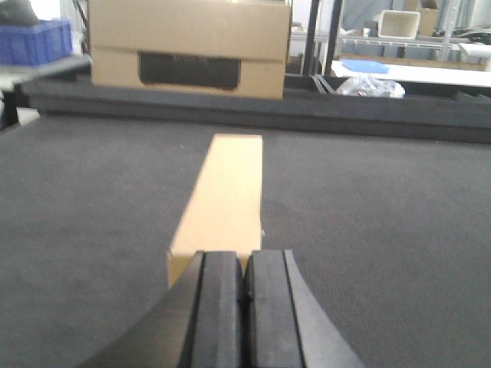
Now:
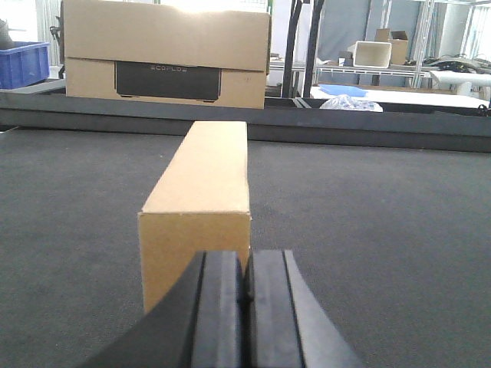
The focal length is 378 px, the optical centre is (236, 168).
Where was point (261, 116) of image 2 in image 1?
[279, 107]
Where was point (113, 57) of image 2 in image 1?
[136, 47]
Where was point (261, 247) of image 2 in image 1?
[274, 246]
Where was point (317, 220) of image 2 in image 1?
[328, 219]
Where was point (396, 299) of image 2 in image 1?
[395, 302]
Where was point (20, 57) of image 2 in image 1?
[45, 36]
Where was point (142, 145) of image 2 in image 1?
[164, 134]
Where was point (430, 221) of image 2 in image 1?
[437, 222]
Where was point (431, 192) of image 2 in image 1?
[442, 189]
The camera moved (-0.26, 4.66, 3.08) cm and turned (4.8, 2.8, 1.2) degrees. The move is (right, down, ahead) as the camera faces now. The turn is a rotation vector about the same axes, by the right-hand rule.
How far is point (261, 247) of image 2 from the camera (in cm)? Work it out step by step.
In image 1: (274, 246)
Lens distortion: small
Corrected for the turn = (274, 246) rotated by (-4.8, -2.8, -1.2) degrees = (258, 279)
Shift in y = 279 - 247 = 32 px
Pixels from centre = 279 - 168 = 111 px
Depth = (focal length · move down - pixels from centre · move ahead) / shift = (378 · 4.66 - 111 · 3.08) / 32 = (1761.48 - 341.88) / 32 = 1419.6 / 32 = 44.4 cm
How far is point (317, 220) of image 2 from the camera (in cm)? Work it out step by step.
In image 1: (328, 219)
Lens distortion: small
Corrected for the turn = (328, 219) rotated by (-4.8, -2.8, -1.2) degrees = (311, 249)
Shift in y = 249 - 220 = 29 px
Pixels from centre = 249 - 168 = 81 px
Depth = (focal length · move down - pixels from centre · move ahead) / shift = (378 · 4.66 - 81 · 3.08) / 29 = (1761.48 - 249.48) / 29 = 1512 / 29 = 52.1 cm
